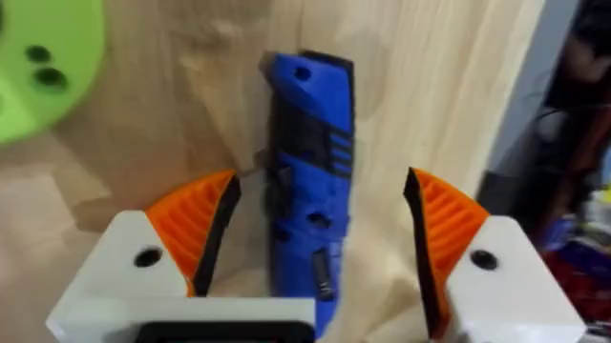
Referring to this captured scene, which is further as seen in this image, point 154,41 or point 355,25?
point 355,25

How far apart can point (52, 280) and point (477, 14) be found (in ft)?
1.05

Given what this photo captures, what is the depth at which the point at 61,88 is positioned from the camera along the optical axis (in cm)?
11.9

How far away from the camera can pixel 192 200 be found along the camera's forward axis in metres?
0.19

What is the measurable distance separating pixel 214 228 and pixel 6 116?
9.5cm

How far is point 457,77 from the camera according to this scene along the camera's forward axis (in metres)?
0.28

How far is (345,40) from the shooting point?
204 mm

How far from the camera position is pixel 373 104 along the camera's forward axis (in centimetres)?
24.1

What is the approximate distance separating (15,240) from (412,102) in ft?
0.81

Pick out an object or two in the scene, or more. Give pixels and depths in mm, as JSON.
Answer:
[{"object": "screwdriver", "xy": [307, 181], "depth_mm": 185}]

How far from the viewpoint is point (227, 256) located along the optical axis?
0.728ft

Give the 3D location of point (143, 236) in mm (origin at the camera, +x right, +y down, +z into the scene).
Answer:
(-75, 32, 158)

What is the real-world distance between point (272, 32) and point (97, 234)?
0.430 ft

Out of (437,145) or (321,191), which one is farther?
(437,145)

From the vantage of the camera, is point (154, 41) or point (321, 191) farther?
point (321, 191)

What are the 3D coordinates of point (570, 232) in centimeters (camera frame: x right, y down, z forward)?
(83.9, 21.1, 112.0)

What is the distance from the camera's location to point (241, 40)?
169 mm

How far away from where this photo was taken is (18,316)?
0.16 metres
